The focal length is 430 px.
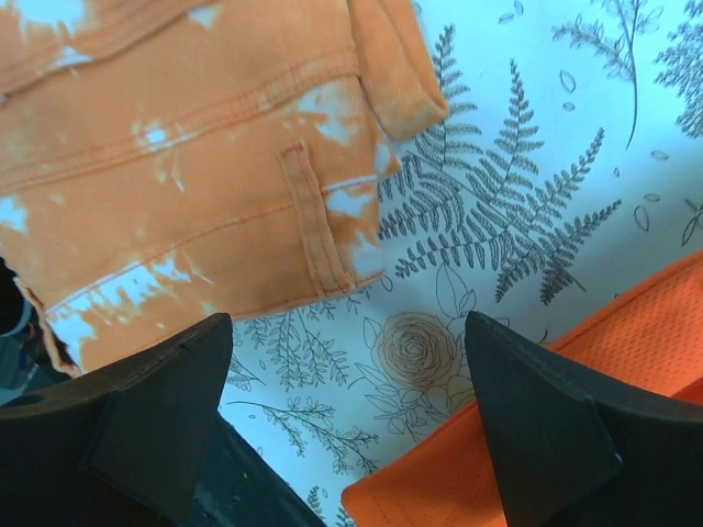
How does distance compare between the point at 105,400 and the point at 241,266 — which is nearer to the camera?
the point at 105,400

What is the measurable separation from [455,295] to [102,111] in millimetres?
176

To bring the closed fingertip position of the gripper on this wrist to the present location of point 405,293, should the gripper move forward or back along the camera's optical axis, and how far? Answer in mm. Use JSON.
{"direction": "forward", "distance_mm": 51}

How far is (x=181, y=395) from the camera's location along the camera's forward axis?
0.344 ft

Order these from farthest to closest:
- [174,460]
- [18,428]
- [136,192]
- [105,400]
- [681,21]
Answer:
[136,192], [681,21], [174,460], [105,400], [18,428]

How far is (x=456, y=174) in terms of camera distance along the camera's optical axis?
183 millimetres

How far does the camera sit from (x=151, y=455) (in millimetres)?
90

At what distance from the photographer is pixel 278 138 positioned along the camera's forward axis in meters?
0.166

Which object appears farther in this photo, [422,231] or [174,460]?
[422,231]

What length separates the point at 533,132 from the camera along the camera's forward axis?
17.1 cm

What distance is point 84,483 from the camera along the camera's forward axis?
6.8 centimetres

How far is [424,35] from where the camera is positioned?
0.176 meters

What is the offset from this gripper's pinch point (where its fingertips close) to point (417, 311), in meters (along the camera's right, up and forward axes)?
(0.032, -0.001, 0.051)

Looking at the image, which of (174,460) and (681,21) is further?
(681,21)

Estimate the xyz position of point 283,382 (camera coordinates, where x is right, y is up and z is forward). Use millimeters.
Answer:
(-36, -61, 231)

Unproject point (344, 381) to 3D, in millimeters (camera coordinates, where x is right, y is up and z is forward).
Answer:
(-4, -58, 219)

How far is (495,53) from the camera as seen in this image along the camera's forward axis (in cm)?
16.9

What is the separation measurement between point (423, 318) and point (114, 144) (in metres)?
0.158

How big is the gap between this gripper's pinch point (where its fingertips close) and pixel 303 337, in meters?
0.078

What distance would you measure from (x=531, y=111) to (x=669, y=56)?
0.048 meters

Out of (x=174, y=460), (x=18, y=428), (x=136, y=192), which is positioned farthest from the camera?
(x=136, y=192)

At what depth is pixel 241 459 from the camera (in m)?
0.253

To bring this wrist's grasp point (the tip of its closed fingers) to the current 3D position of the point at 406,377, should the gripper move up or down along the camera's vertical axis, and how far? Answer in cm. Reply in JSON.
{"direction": "down", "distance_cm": 3.3}

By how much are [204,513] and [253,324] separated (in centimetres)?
13.6

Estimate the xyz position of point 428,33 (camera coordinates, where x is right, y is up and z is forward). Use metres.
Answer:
(0.031, 0.096, 0.175)

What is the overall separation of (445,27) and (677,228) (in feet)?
0.391

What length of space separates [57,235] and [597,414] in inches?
8.52
